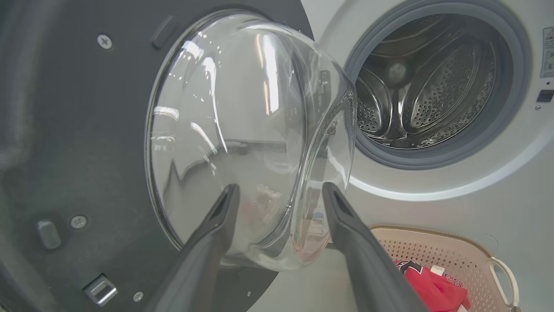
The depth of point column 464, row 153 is 16 inches.
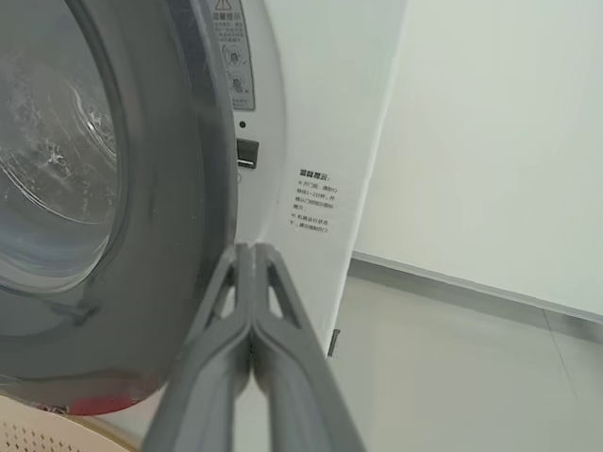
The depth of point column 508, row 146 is 35 inches.
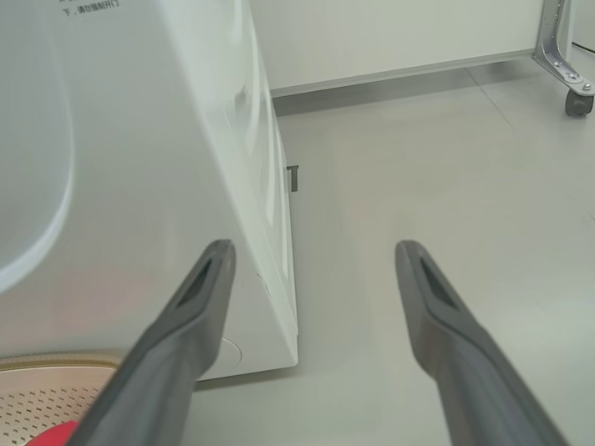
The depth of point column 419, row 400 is 16 inches.
